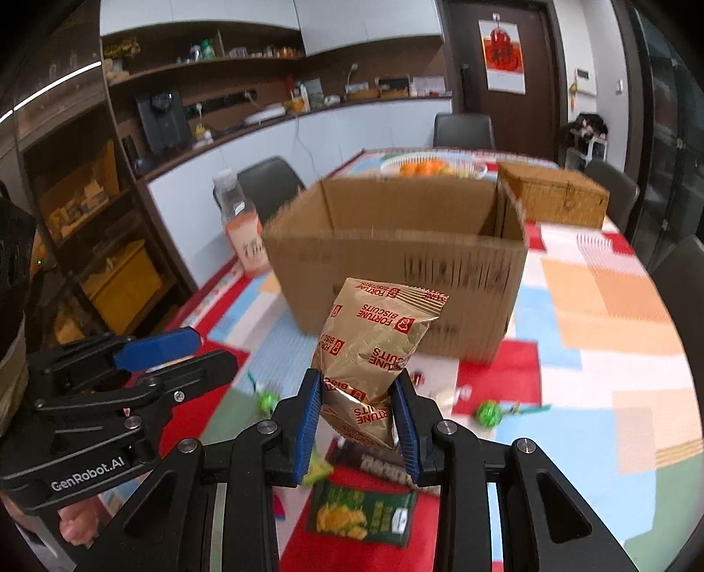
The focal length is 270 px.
The range from the camera to the spot at (317, 150) is 163.1 cm.
Of the spot at (529, 276) and the spot at (491, 339), the shallower in depth is the spot at (491, 339).
Comparing the spot at (189, 284) and the spot at (448, 352), the more distant object is the spot at (189, 284).
